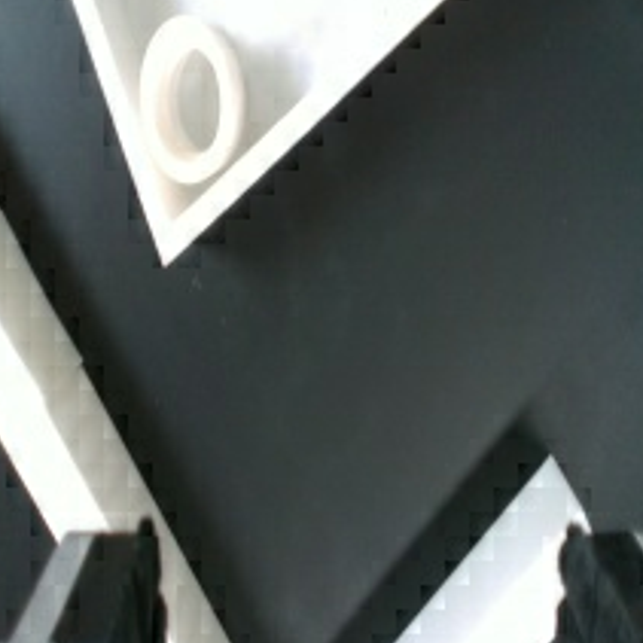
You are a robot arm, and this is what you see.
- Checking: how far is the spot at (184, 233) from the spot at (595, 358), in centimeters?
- 17.7 centimeters
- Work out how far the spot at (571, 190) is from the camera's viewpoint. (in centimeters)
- 20.2 centimeters
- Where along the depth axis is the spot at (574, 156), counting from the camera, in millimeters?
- 200 millimeters
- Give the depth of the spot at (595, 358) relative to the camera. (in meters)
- 0.212 meters
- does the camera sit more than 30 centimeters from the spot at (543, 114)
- no
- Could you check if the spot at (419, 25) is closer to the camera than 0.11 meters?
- no
